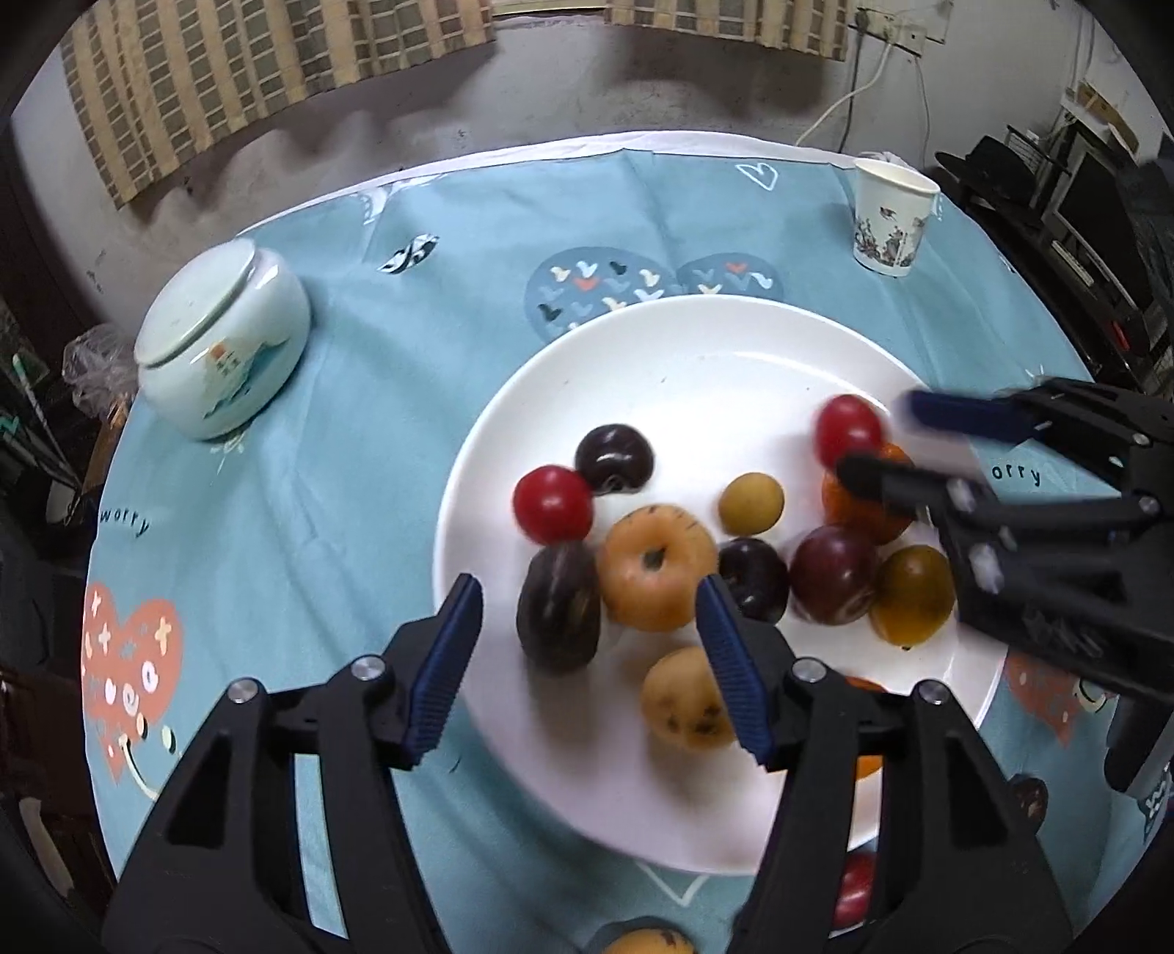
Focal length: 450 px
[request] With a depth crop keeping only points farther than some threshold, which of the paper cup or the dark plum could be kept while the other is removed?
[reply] the paper cup
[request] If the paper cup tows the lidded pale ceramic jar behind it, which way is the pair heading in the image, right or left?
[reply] right
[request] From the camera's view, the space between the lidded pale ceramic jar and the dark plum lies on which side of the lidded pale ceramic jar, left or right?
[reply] right
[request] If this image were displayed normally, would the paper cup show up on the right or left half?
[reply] right
